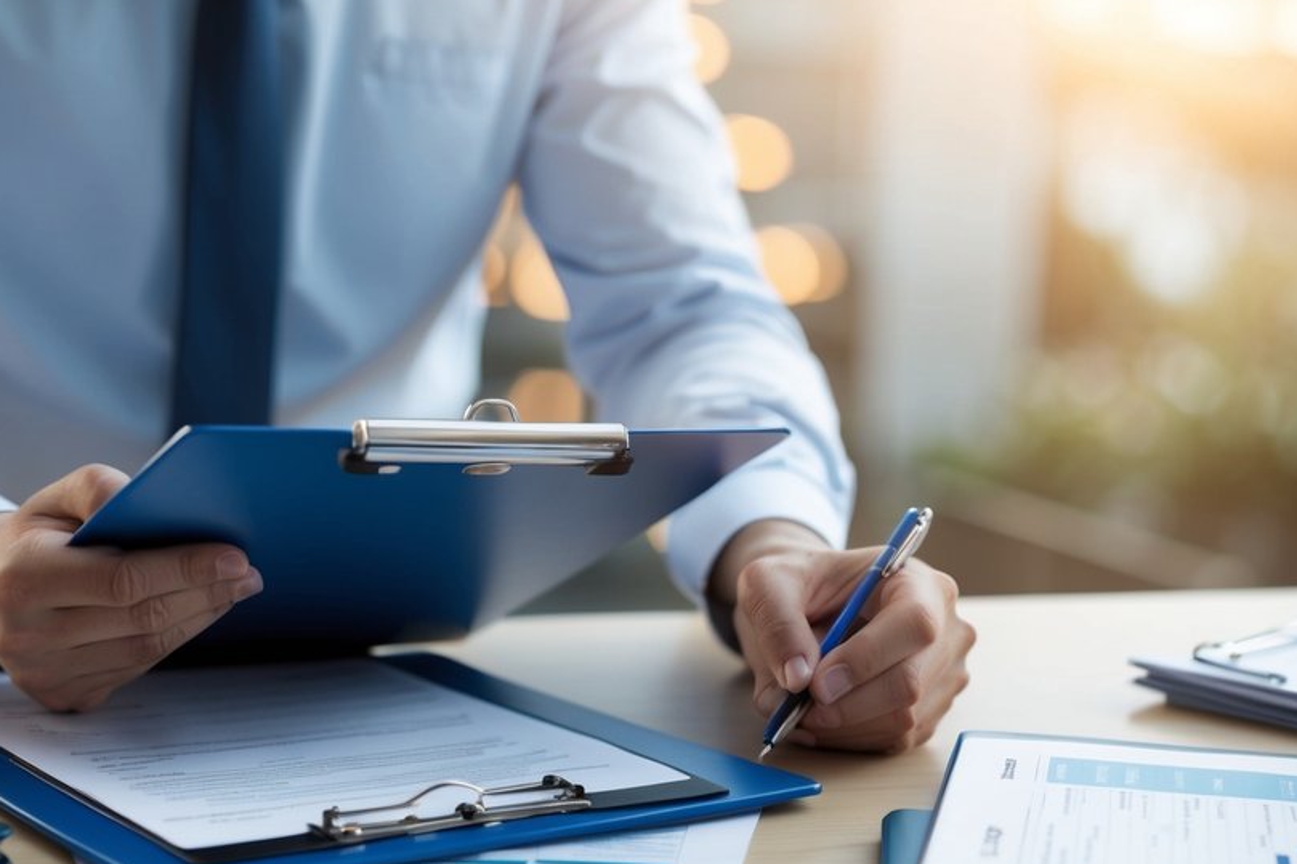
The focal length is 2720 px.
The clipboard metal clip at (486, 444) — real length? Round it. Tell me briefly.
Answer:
Judging from the image, the clipboard metal clip at (486, 444) is about 9 centimetres long.
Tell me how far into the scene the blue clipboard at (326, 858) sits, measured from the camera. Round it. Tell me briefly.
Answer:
The blue clipboard at (326, 858) is at a depth of 86 centimetres.
